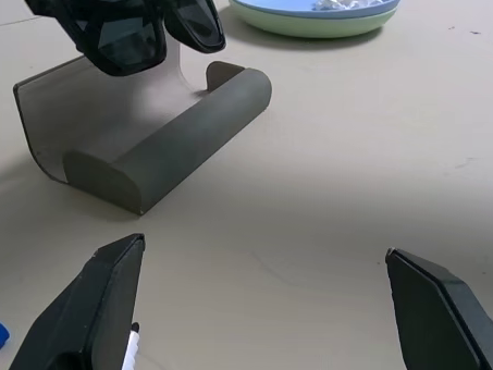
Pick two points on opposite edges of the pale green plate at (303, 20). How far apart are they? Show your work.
Actual size ≈ 15.1 cm
Edge pixels: (238, 16), (382, 25)
Size in pixels = √((382 - 238)² + (25 - 16)²) = 144 px
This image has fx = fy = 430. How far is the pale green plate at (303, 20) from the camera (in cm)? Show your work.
Distance from the camera = focal length × actual size / size in pixels = 430 × 15.1 / 144 = 45.1 cm
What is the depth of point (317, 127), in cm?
31.4
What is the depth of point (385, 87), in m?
0.363
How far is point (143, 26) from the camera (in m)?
0.208
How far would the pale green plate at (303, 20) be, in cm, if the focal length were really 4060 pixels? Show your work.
Distance from the camera = focal length × actual size / size in pixels = 4060 × 15.1 / 144 = 425.7 cm
